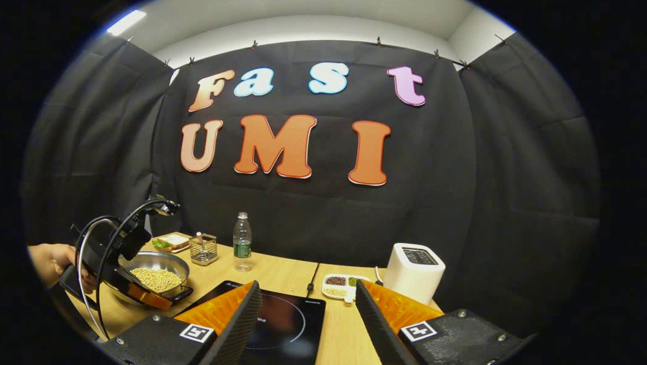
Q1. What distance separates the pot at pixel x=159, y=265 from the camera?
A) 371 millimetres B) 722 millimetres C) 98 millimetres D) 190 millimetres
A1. A)

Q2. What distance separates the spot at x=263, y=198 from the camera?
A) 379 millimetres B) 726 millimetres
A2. B)

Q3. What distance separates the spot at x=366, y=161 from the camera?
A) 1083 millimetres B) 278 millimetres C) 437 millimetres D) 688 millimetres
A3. D)

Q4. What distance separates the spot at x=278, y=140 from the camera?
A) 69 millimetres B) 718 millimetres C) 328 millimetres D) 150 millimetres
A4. B)

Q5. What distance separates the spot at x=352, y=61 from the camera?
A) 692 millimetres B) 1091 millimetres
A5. A)

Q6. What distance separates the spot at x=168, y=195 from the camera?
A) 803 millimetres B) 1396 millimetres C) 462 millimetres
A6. A)

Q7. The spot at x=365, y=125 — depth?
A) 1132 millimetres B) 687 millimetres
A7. B)

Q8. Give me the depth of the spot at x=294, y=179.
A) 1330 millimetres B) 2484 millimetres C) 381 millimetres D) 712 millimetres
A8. D)

